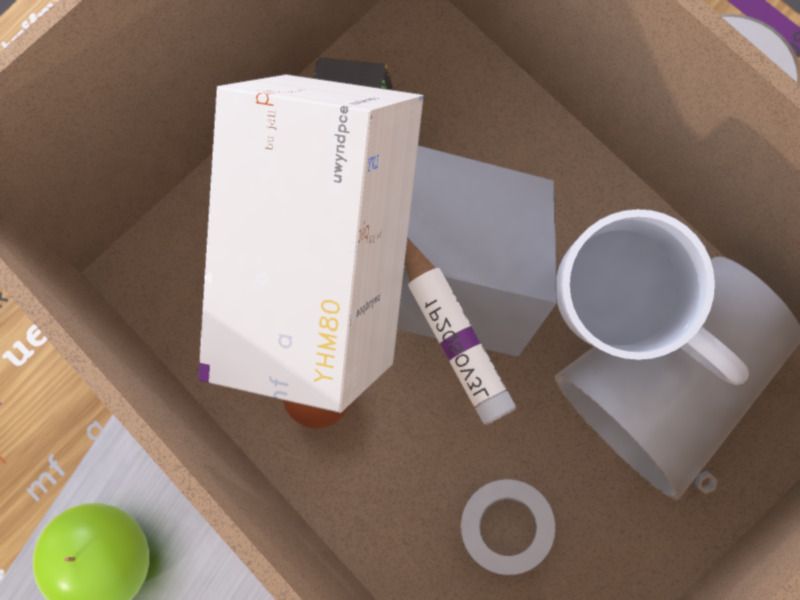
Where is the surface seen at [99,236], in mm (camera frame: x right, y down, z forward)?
(-181, -38, 717)

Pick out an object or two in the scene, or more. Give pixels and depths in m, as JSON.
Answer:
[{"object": "box", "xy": [306, 237], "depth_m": 0.491}]

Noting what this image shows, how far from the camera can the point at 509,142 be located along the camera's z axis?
728 millimetres

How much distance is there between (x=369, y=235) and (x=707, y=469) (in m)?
0.285

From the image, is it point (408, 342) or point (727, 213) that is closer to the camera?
point (727, 213)

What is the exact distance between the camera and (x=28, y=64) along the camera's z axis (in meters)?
0.540

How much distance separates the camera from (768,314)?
24.14 inches

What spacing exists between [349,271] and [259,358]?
0.059 m

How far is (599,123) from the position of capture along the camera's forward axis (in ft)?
2.298

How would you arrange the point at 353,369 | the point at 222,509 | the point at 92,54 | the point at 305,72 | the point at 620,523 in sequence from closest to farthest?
the point at 222,509, the point at 353,369, the point at 92,54, the point at 620,523, the point at 305,72

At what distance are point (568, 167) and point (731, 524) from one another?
0.229m

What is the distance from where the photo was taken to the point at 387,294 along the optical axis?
1.776 ft

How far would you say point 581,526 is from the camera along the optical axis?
26.54 inches

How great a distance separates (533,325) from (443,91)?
20.1cm

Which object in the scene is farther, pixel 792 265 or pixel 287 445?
pixel 287 445

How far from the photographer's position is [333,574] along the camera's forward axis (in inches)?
23.84

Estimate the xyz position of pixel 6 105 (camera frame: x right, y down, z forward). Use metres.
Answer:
(-0.182, -0.090, 0.551)

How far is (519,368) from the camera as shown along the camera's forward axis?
27.44 inches
